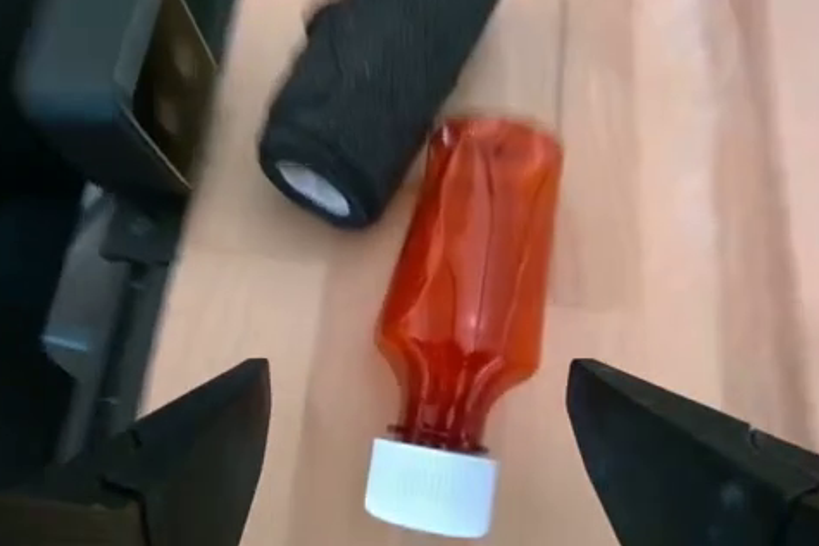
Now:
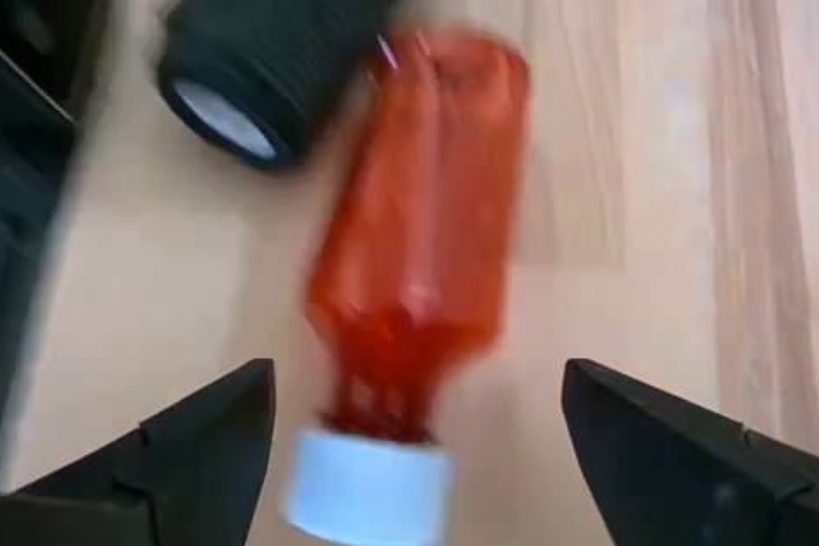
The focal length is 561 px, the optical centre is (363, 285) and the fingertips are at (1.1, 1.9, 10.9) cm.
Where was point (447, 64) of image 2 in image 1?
[493, 144]
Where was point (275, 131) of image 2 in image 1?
[354, 197]
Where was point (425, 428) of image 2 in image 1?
[474, 438]
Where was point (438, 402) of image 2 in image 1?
[485, 417]
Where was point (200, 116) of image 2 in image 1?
[293, 184]
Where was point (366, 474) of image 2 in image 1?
[427, 474]
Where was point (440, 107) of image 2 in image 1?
[488, 178]
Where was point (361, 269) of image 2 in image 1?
[421, 307]
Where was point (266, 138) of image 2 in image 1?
[346, 202]
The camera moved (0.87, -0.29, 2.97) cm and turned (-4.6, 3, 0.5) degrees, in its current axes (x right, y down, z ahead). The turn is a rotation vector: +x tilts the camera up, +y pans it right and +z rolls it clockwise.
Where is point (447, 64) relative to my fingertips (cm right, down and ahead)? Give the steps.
Match in image 1: (493, 144)
Lens distortion: small
Without the rotation = (493, 144) rotated by (4.6, -3, -0.5) degrees = (464, 96)
Disparity in y = 96 - 64 = 32 px
Pixels from centre = 96 - 285 = -189 px
Depth = (focal length * move down - pixels from centre * move ahead) / disparity = (561 * (-0.29) - (-189) * 2.97) / 32 = (-162.69 - (-561.33)) / 32 = 398.64 / 32 = 12.5 cm
Right of the camera = (x - centre x) * depth / focal length = (447 - 363) * 12.5 / 561 = 1.9 cm
Down from the camera = (y - centre y) * depth / focal length = (64 - 285) * 12.5 / 561 = -4.9 cm
From the fingertips = (right, down, depth) - fingertips = (1.9, -4.9, 12.5) - (1.1, 1.9, 10.9) = (0.8, -6.8, 1.6) cm
Between the fingers? no
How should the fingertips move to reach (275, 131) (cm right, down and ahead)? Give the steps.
Match in image 1: (354, 197)
Lens distortion: small
Without the rotation = (354, 197) rotated by (4.6, -3, -0.5) degrees = (323, 150)
Disparity in x = 323 - 275 = 48 px
Pixels from centre = 323 - 363 = -40 px
Depth = (focal length * move right - pixels from centre * move ahead) / disparity = (561 * 0.87 - (-40) * 2.97) / 48 = (488.07 - (-118.8)) / 48 = 606.87 / 48 = 12.6 cm
Right of the camera = (x - centre x) * depth / focal length = (275 - 363) * 12.6 / 561 = -2.0 cm
Down from the camera = (y - centre y) * depth / focal length = (131 - 285) * 12.6 / 561 = -3.5 cm
From the fingertips = (right, down, depth) - fingertips = (-2.0, -3.5, 12.6) - (1.1, 1.9, 10.9) = (-3.1, -5.4, 1.7) cm
Between the fingers? no
